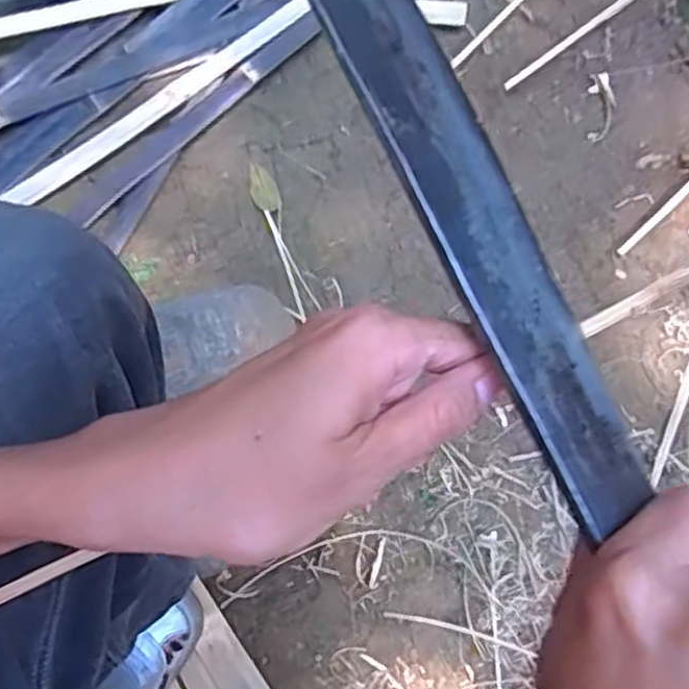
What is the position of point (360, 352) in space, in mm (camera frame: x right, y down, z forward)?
(5, 4, 222)

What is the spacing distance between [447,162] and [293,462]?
3.98 inches

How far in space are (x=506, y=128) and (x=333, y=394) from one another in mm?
991

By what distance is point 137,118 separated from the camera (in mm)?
1120

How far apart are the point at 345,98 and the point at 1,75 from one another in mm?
493

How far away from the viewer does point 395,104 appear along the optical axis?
0.238m

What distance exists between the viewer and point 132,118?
1.122 m

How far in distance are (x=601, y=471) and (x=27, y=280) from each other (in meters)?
0.223

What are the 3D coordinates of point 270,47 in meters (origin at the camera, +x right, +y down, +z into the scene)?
(-0.102, -0.404, 1.149)

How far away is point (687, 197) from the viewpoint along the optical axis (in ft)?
3.532

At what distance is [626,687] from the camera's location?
193 millimetres

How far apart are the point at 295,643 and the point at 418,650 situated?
14.7cm

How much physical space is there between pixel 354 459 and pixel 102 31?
111.9 centimetres

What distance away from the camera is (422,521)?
0.928 metres

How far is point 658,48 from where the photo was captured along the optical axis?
45.35 inches

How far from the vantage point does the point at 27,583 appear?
0.270 metres

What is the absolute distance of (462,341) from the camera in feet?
0.786

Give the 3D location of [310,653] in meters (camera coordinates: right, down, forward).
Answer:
(-0.040, 0.368, 0.870)
